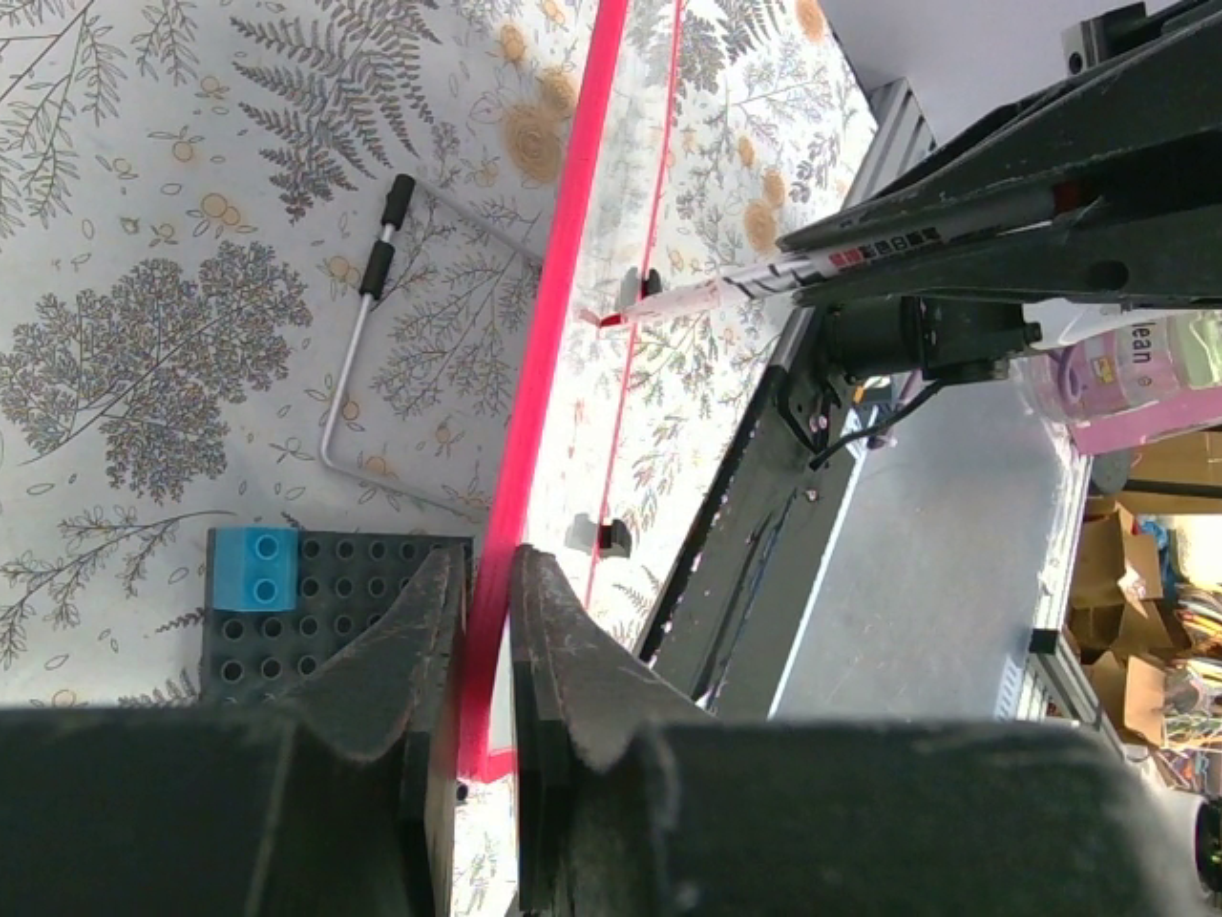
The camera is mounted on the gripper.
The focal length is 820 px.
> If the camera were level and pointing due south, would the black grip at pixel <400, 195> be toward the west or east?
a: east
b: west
a
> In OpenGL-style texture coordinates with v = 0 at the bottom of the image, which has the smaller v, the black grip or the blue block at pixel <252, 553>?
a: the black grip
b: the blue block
b
